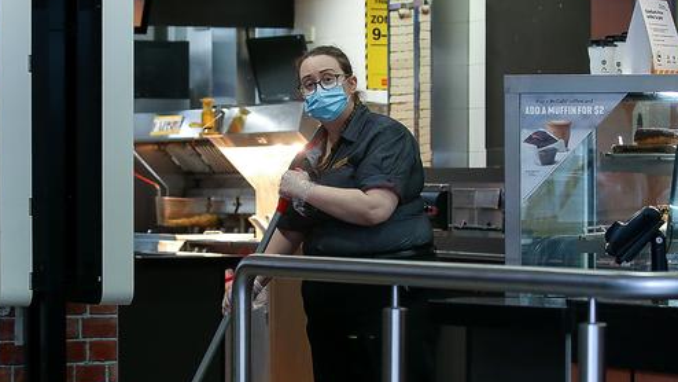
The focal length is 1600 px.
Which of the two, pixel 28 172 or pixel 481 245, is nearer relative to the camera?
pixel 28 172

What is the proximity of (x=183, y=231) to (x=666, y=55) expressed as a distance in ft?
21.5

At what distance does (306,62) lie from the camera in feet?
16.4

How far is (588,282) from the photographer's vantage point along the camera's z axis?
277 centimetres

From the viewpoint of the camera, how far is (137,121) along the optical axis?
40.1 ft

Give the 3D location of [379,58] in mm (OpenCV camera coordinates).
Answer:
(263, -861, 10421)

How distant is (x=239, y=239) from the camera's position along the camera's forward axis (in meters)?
9.02

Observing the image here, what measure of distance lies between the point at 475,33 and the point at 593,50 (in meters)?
4.59

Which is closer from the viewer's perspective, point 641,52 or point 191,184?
point 641,52

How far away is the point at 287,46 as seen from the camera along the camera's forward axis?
11686mm

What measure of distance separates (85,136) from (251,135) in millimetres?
5703

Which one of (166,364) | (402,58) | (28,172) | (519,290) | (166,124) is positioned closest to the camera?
(519,290)

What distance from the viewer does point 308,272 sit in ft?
10.9

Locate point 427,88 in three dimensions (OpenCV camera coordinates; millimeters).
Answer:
(538, -622, 9757)

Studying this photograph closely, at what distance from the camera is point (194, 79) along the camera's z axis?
41.8ft

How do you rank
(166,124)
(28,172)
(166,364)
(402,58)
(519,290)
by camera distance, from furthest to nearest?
(166,124) → (402,58) → (166,364) → (28,172) → (519,290)

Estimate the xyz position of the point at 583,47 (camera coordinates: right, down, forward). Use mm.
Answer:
(1409, -825, 9255)

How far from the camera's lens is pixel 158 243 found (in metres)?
9.46

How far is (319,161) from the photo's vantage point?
16.2ft

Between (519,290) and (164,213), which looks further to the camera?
(164,213)

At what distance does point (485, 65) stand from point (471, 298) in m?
6.17

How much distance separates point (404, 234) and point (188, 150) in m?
7.41

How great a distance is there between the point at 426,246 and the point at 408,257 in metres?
0.09
